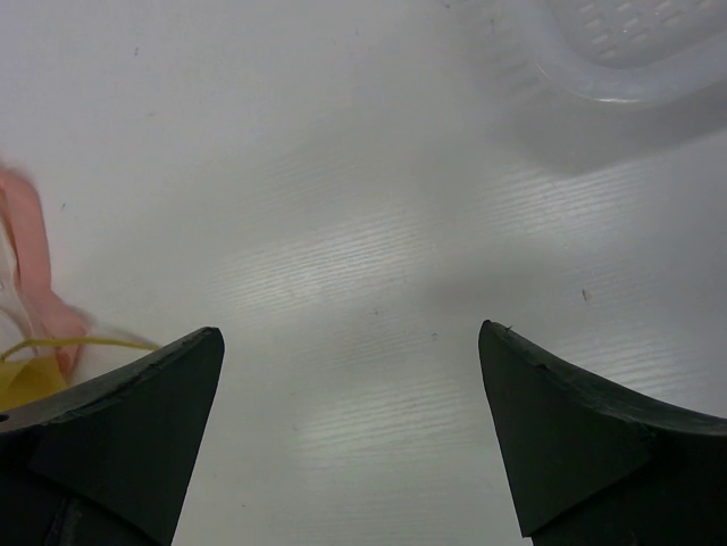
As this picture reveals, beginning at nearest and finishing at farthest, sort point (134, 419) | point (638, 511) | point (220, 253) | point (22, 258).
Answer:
point (638, 511)
point (134, 419)
point (220, 253)
point (22, 258)

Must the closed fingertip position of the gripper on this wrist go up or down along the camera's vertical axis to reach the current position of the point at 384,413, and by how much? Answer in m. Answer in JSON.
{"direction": "down", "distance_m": 0.072}

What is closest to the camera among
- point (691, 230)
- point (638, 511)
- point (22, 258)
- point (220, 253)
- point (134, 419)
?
point (638, 511)

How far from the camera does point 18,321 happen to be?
0.40 m

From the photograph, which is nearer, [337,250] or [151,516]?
[151,516]

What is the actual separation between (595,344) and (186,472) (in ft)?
0.74

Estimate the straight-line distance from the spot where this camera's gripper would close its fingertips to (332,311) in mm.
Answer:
157

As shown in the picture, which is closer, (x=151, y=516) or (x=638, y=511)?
(x=638, y=511)

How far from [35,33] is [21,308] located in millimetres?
235

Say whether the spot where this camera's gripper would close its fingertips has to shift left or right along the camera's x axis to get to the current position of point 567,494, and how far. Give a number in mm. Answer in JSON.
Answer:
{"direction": "right", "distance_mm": 44}

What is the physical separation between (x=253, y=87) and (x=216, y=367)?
235mm

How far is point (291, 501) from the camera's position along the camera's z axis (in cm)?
32.6

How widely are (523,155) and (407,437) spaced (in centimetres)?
19.1

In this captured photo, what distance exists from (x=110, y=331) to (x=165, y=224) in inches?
4.15

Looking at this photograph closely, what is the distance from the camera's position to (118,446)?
0.286ft

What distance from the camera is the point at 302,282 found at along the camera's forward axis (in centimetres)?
31.1

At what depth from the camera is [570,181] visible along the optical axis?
25.3 cm

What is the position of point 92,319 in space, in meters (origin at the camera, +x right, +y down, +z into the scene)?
(-0.230, 0.036, 0.374)

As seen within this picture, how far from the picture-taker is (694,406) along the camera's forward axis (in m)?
0.24

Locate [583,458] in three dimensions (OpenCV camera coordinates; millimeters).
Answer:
(39, 32, 79)

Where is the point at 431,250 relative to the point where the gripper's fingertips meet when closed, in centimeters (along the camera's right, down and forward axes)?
(4.6, -3.5, 13.2)

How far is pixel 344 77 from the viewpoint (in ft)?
0.95

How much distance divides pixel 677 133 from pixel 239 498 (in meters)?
0.37

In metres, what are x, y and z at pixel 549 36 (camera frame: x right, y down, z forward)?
(0.104, -0.135, 0.251)

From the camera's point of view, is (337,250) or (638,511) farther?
(337,250)

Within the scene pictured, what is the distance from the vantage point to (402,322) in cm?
29.0

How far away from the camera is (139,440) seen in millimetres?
95
